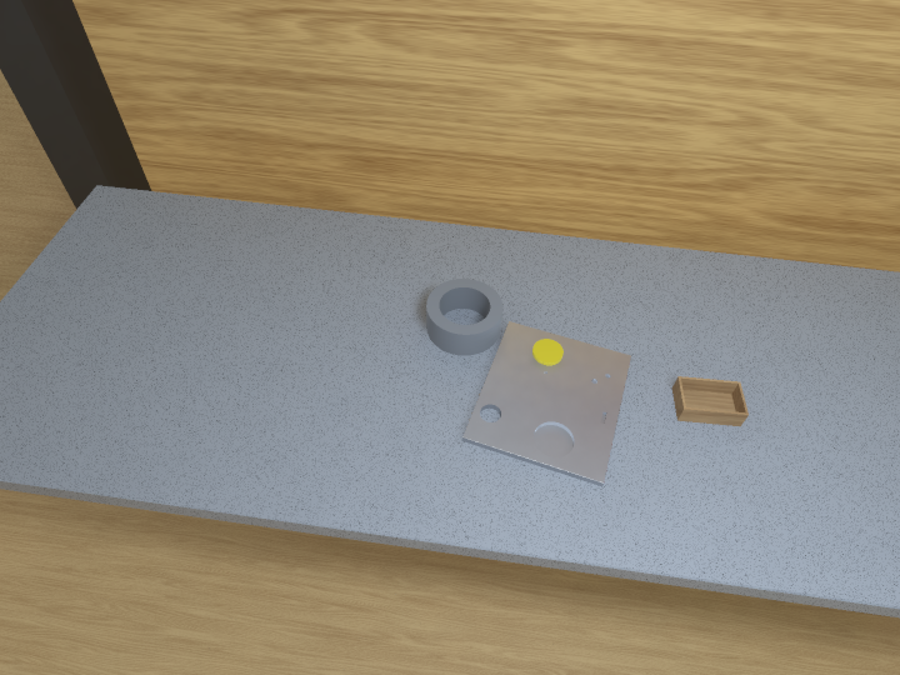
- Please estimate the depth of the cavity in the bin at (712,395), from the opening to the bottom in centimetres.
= 2.6
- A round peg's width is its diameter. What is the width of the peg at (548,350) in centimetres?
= 4.5
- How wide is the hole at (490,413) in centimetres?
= 2.9
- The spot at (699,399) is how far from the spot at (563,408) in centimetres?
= 19.8
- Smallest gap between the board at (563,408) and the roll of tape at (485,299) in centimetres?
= 0.7
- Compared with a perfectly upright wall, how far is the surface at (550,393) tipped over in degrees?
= 90
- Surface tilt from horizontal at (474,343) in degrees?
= 90
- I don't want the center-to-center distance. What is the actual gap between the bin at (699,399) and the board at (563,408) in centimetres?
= 6.5
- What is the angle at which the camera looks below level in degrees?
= 50
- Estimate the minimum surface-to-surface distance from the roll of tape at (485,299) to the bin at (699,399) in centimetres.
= 26.1
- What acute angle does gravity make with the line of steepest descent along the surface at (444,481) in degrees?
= 90
